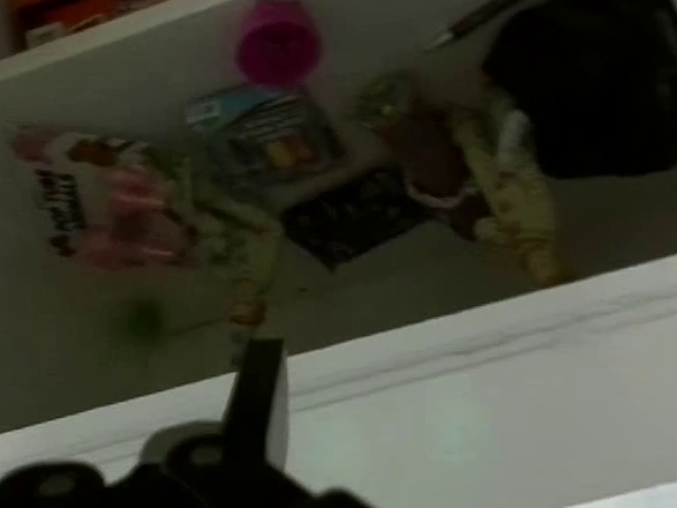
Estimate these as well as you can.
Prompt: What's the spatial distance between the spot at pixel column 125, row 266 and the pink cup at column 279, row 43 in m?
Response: Around 0.283 meters, point to point.

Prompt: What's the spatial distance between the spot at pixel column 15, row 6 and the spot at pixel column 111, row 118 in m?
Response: Around 0.250 meters, point to point.

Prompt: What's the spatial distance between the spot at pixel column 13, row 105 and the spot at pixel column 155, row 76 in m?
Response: Around 0.105 meters, point to point.

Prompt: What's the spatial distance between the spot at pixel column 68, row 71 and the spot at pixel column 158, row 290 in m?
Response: Around 0.285 meters, point to point.

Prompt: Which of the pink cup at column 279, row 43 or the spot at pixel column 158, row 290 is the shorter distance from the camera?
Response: the pink cup at column 279, row 43

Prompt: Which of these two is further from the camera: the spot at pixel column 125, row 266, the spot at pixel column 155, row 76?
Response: It's the spot at pixel column 125, row 266.

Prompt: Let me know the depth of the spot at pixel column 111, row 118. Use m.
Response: It's roughly 0.630 meters from the lens.

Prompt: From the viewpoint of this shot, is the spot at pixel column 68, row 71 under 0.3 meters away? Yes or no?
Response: No

